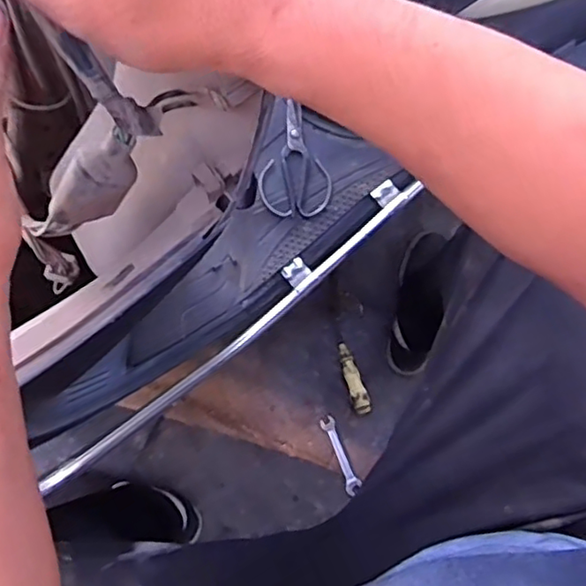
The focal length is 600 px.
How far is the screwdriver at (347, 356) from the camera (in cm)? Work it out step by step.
Edges: (332, 310), (366, 414)
True size parallel to the image plane ~ 19.6 cm
Size in the image = sqrt((366 - 332)**2 + (414 - 310)**2) = 109 px
Distance from the camera = focal length * true size / size in the image = 600 * 19.6 / 109 = 107.9 cm
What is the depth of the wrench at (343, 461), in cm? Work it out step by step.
Edges: (325, 416), (356, 494)
True size parallel to the image plane ~ 14.4 cm
Size in the image = sqrt((356 - 325)**2 + (494 - 416)**2) = 84 px
Distance from the camera = focal length * true size / size in the image = 600 * 14.4 / 84 = 102.9 cm
